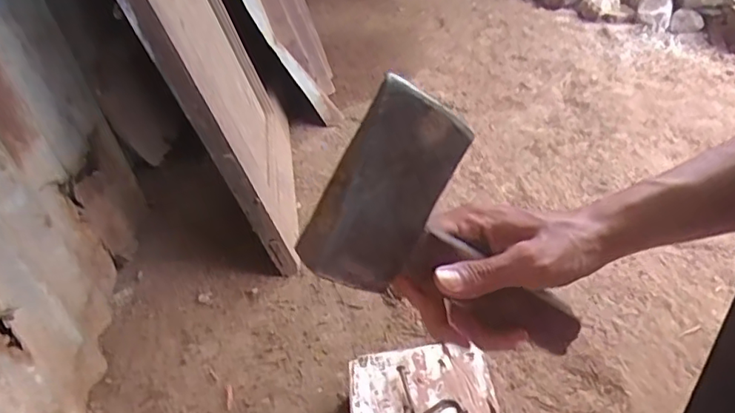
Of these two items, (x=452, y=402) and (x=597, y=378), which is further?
(x=597, y=378)

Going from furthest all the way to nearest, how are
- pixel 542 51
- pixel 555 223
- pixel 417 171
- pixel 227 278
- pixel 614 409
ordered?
pixel 542 51, pixel 227 278, pixel 614 409, pixel 555 223, pixel 417 171

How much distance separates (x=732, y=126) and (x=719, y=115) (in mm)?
28

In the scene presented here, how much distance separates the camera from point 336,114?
108.4 centimetres

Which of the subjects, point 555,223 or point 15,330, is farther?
point 15,330

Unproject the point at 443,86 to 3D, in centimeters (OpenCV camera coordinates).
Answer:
(15.1, -23.9, 116.4)

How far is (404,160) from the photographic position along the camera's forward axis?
310mm

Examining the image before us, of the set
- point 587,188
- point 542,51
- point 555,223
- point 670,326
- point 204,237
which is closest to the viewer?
point 555,223

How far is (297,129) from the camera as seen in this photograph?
42.82 inches

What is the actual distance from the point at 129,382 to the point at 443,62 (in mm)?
861

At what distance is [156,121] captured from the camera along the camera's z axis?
101.0 centimetres

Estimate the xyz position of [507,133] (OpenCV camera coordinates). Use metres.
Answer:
(0.240, -0.125, 1.005)

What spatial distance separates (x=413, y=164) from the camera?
12.33 inches

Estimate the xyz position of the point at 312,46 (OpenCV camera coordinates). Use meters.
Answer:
(-0.104, -0.303, 1.110)

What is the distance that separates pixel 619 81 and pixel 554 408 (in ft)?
2.285

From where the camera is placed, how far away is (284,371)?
2.191ft

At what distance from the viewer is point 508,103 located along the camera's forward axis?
108.0 cm

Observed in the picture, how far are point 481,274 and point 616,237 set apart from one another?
0.344ft

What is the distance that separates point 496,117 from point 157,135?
0.607 meters

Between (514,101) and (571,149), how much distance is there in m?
0.176

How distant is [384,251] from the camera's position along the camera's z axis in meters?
0.320

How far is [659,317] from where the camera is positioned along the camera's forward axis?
679mm

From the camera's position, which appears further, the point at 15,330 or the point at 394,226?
the point at 15,330
